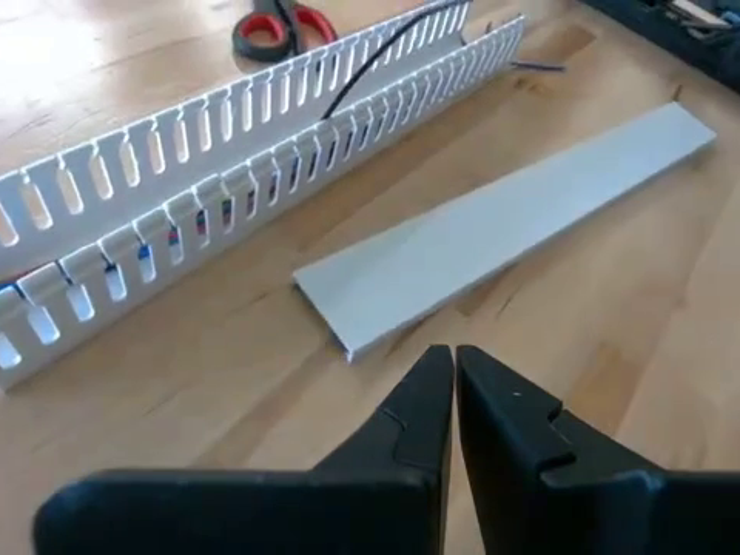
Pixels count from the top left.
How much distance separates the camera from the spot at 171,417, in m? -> approx. 0.204 meters
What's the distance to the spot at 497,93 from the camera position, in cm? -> approx. 38.9 centimeters
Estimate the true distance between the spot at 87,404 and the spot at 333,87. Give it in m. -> approx. 0.222 meters
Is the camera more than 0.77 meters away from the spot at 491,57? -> no
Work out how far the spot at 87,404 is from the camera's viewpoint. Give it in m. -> approx. 0.201 meters
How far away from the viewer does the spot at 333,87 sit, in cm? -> approx. 31.6 centimeters
